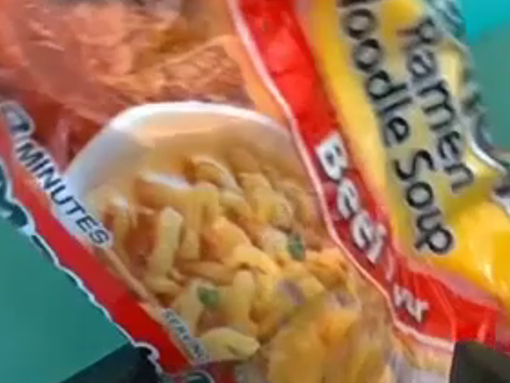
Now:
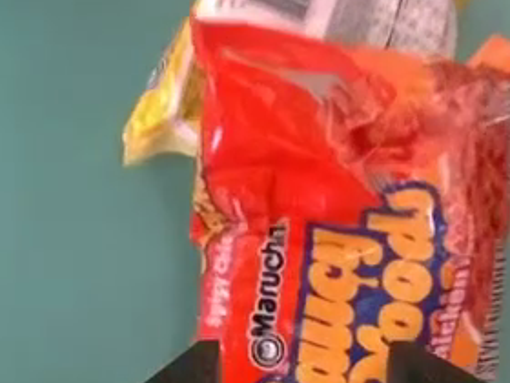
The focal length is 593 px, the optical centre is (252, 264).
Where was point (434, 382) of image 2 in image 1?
on the gripper
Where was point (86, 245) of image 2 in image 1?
out of view
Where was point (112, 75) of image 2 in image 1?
out of view
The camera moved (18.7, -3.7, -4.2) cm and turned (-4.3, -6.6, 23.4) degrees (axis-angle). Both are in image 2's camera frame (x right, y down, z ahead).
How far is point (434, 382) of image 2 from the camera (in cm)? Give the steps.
Match in image 1: it moves with the camera, so can't triangulate
Depth ≈ 8.6 cm
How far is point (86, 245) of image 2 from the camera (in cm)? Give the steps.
Match in image 1: out of view, so can't triangulate
Depth ≈ 21.1 cm
